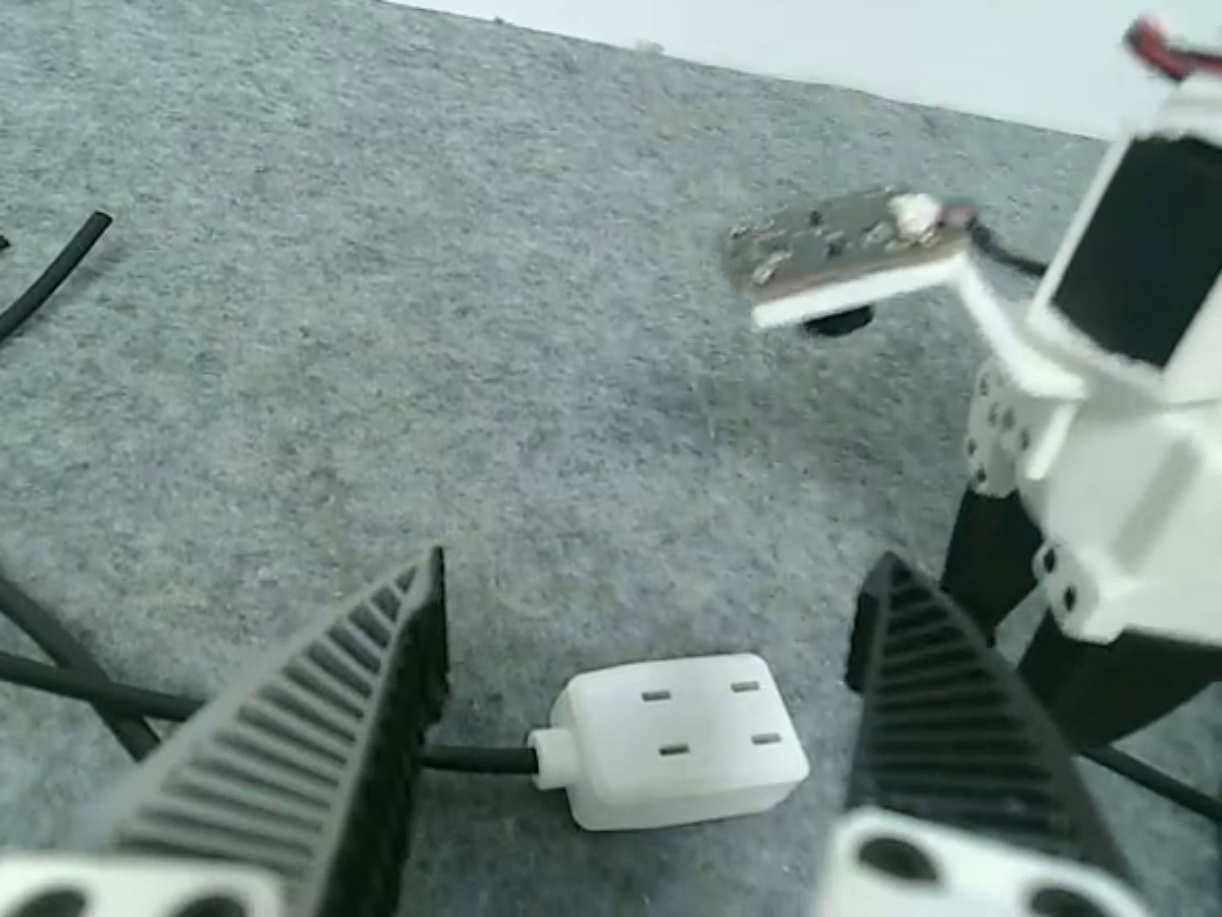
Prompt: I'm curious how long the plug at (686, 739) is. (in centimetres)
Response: 5.4

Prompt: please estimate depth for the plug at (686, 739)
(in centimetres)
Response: 19.5

